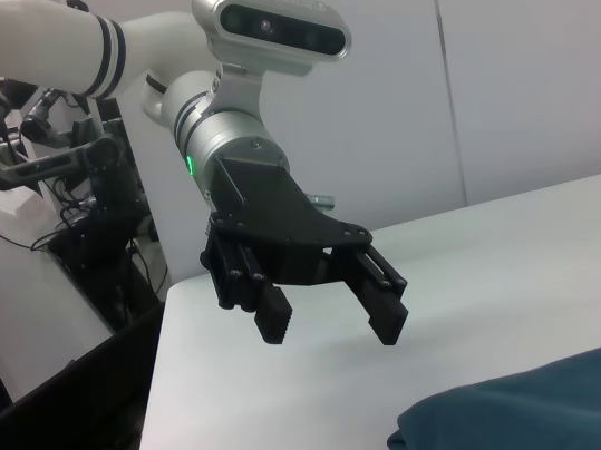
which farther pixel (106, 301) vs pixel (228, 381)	pixel (106, 301)
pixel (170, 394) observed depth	21.0 inches
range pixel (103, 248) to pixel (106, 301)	5.9 inches
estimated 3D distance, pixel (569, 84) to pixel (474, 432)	24.6 inches
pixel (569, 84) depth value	33.7 inches
